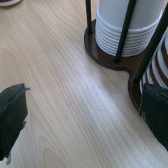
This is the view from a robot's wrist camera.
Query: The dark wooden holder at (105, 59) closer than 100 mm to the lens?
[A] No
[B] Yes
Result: [A]
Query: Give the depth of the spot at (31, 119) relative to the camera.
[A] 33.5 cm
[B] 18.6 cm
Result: [B]
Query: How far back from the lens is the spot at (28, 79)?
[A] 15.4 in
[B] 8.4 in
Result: [B]
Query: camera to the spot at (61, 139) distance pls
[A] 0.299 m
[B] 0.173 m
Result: [B]
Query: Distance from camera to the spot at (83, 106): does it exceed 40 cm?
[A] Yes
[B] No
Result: [B]
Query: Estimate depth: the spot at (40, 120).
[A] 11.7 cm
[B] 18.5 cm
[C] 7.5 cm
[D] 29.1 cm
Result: [B]
